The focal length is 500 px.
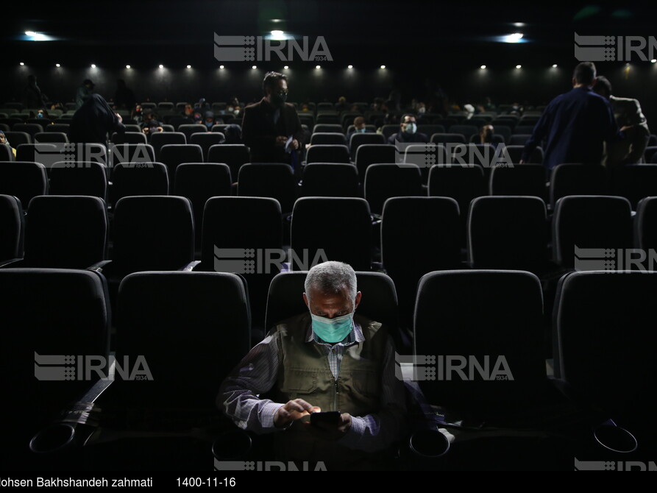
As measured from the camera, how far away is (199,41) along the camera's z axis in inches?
600

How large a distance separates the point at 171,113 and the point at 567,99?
9984 mm

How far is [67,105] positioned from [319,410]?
16467 millimetres

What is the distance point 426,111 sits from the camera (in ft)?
43.4

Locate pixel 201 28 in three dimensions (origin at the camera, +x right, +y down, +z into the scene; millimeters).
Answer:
(-3464, -5972, 13704)

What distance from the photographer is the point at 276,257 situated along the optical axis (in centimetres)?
263

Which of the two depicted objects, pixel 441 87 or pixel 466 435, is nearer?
pixel 466 435

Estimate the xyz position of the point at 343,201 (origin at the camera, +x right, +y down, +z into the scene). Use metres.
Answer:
(0.08, -0.24, 2.65)

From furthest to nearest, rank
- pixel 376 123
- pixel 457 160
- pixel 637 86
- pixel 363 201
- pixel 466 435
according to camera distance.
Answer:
1. pixel 637 86
2. pixel 376 123
3. pixel 457 160
4. pixel 363 201
5. pixel 466 435

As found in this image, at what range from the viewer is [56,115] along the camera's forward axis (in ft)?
39.9

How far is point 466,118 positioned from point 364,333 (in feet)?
35.0

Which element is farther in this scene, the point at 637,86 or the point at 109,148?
the point at 637,86

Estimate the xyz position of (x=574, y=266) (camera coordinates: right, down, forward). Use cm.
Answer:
(133, 11, 270)

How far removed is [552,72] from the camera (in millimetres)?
17155

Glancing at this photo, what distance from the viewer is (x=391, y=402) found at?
1.44 meters

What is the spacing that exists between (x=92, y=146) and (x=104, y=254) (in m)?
2.50

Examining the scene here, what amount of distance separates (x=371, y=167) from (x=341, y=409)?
266 centimetres

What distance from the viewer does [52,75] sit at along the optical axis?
17.4 m

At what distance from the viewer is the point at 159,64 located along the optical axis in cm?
1767

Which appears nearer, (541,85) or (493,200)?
(493,200)

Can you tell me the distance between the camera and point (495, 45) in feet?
50.1

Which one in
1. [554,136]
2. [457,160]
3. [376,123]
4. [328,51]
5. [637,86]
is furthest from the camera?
[328,51]

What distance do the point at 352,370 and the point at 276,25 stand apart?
1256 centimetres
